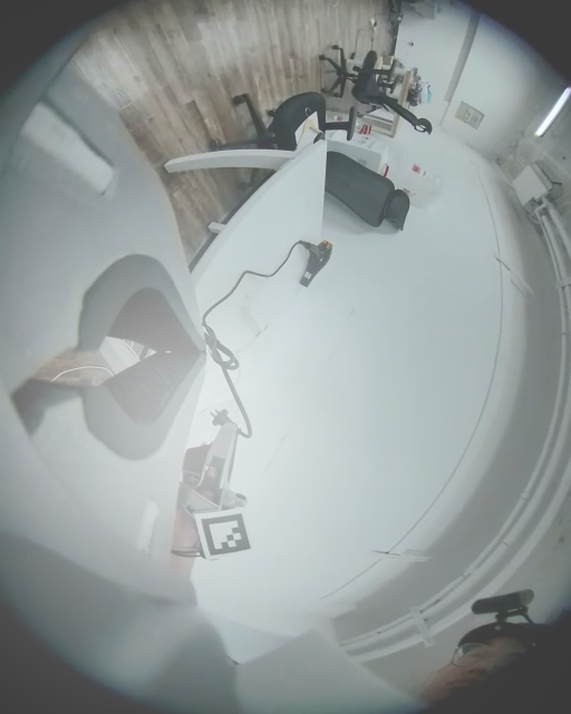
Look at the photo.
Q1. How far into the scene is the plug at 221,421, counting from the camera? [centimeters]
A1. It's roughly 26.1 cm from the lens.

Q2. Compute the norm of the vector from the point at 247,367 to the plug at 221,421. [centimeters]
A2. Close to 48.6 cm.

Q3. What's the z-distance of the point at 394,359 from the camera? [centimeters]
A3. Somewhere near 79.0 cm.

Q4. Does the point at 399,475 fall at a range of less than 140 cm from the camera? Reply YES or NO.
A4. YES.

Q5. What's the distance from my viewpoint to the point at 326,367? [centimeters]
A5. About 82.3 cm.

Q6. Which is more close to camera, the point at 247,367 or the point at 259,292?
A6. Pretty sure it's the point at 259,292.

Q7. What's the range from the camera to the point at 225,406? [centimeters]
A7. Roughly 86.1 cm.

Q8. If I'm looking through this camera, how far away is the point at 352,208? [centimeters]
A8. Somewhere near 76.0 cm.

